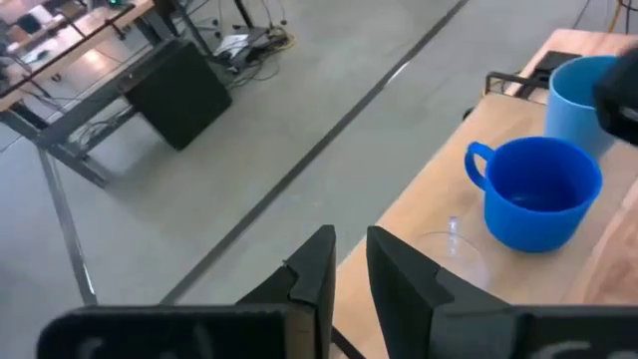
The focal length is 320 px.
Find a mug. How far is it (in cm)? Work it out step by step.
Position in the image: (539, 192)
Edge pixels: (529, 136), (542, 252)
Size in pixels = sqrt((542 - 529)**2 + (252 - 136)**2) = 117 px
True size ~ 11.3 cm
Distance = focal length * true size / size in pixels = 320 * 11.3 / 117 = 30.9 cm
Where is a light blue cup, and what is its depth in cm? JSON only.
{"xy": [581, 96], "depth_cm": 35.0}
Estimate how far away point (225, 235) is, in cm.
181.0
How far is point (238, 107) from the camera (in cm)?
262.8
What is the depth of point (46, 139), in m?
2.233
